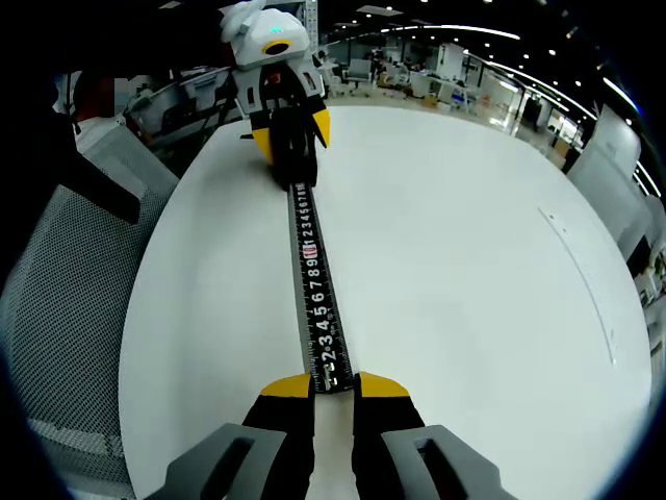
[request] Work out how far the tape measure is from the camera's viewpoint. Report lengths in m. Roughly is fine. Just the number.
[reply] 0.14
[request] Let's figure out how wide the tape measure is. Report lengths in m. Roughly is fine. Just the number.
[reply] 0.03
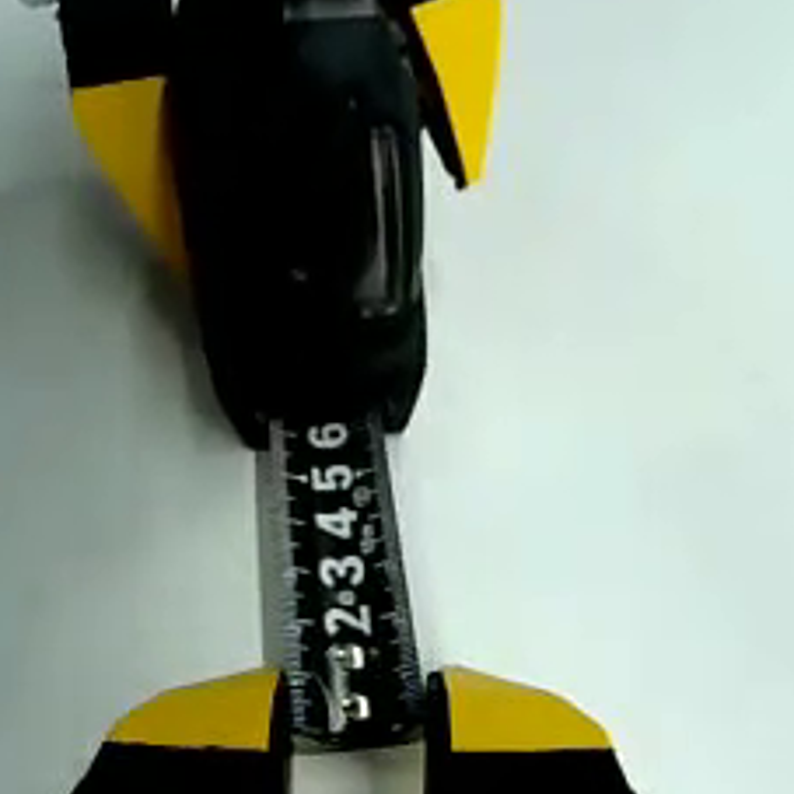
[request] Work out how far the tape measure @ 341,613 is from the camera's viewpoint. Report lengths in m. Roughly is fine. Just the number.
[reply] 0.12
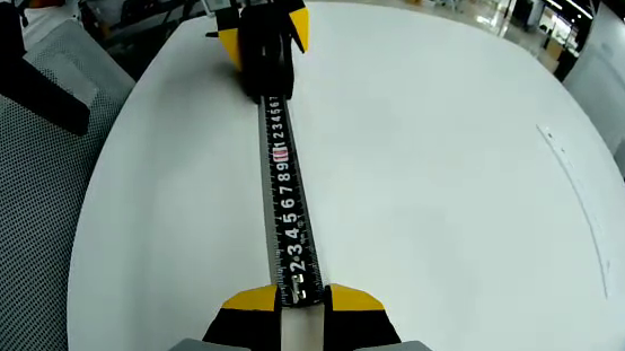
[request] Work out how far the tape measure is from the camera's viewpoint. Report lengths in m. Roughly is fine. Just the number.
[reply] 0.14
